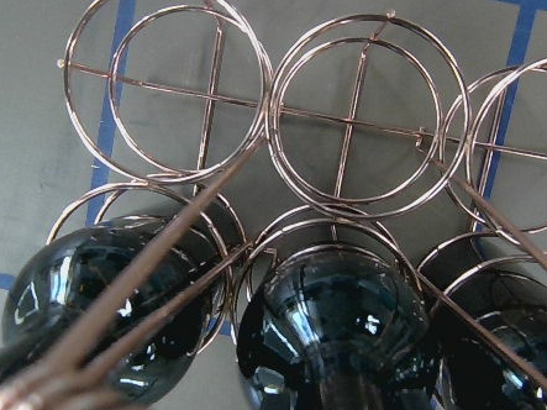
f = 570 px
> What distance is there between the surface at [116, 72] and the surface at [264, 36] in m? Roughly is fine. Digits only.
0.09
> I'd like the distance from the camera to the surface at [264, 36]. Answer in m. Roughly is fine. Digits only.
0.35
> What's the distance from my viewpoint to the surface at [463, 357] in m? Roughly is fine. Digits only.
0.22
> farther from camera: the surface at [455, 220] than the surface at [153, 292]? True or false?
True.
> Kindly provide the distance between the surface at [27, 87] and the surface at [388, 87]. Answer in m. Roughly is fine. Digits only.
0.22
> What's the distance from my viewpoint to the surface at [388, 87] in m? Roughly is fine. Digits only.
0.35
